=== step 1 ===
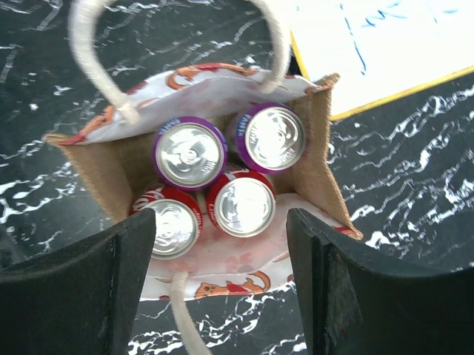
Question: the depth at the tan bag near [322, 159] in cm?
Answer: Somewhere near 22.3 centimetres.

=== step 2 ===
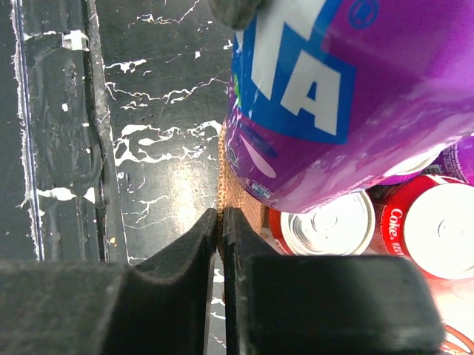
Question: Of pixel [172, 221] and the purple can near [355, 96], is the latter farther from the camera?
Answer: no

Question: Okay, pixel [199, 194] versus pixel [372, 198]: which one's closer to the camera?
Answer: Pixel [372, 198] is nearer.

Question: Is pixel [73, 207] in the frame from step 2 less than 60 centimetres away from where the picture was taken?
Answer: yes

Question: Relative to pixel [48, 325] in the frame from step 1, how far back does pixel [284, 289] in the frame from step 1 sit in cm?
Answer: 34.9 centimetres.

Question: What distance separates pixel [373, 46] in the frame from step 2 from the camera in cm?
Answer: Depth: 4.3 centimetres.

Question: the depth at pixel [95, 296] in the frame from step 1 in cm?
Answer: I'd say 8.2 centimetres.

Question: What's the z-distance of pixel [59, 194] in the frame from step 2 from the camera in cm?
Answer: Looks like 29.8 centimetres.

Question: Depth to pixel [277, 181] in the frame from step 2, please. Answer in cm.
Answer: Around 10.1 centimetres.

